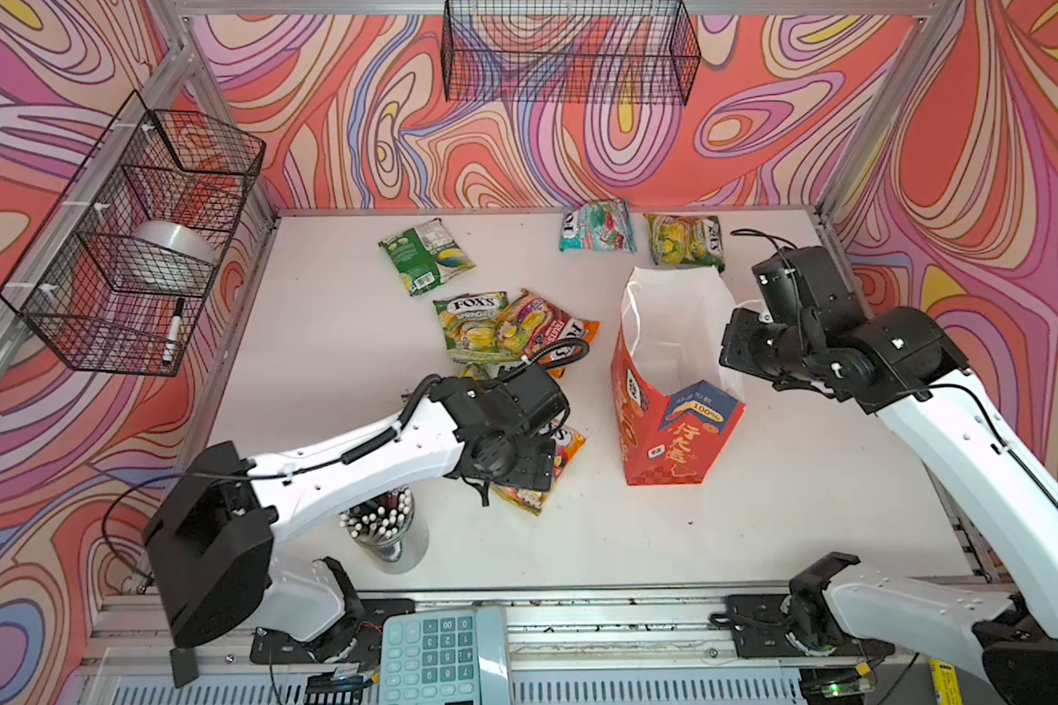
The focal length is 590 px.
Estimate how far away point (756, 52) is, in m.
1.026
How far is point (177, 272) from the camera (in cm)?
73.3
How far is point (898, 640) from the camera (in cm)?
56.3
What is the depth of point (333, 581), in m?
0.639
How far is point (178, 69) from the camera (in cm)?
91.5
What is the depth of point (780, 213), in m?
1.268
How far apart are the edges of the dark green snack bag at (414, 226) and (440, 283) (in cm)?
13.9
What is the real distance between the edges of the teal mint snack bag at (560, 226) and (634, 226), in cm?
15.3
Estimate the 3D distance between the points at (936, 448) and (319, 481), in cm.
47.3
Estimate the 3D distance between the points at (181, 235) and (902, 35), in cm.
116.2
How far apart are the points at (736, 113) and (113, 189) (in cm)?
101.5
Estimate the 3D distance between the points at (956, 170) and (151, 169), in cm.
115.6
